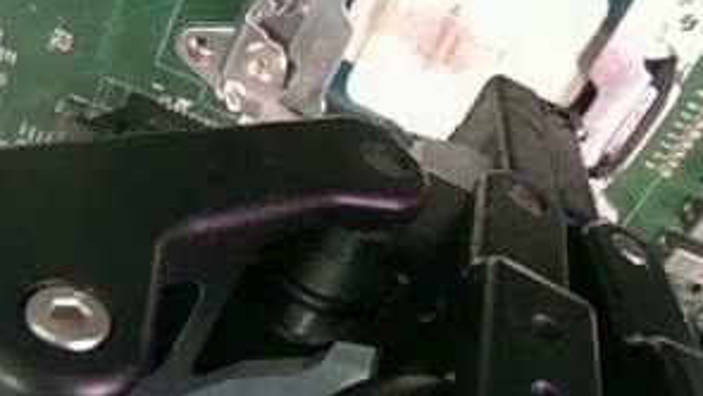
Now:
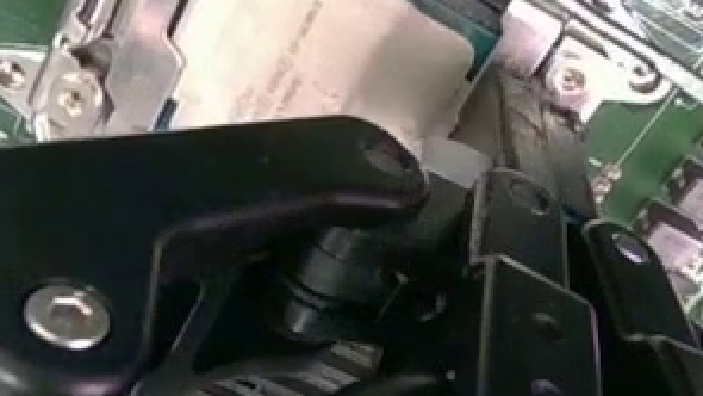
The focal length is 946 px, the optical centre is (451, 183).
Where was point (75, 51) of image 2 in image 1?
[263, 24]
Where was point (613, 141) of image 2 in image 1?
out of view
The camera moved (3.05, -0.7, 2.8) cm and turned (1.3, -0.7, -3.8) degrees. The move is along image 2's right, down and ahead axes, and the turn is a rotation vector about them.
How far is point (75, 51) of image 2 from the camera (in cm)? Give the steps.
Same point in image 1: (263, 24)
Lens distortion: small
Without the rotation = (263, 24) rotated by (-1.3, 0.7, 3.8) degrees = (286, 35)
Shift in x = 286 - 75 = 211 px
Pixels from centre = 286 - 451 = -165 px
Depth = (focal length · move right - pixels from centre · move ahead) / shift = (946 · 3.05 - (-165) · 2.8) / 211 = (2885.3 - (-462)) / 211 = 3347.3 / 211 = 15.9 cm
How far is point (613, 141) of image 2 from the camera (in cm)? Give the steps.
Same point in image 1: out of view, so can't triangulate
Depth by eye ≈ 16.9 cm
